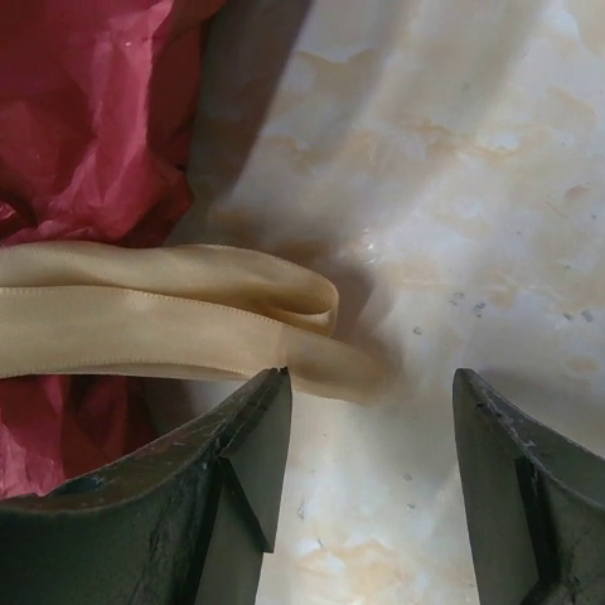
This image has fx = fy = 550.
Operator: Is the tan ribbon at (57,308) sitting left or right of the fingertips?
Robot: left
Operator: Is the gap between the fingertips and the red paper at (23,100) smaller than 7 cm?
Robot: no
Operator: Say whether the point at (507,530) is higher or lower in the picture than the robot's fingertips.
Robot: lower
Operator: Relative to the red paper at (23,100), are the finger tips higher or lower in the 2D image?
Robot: lower
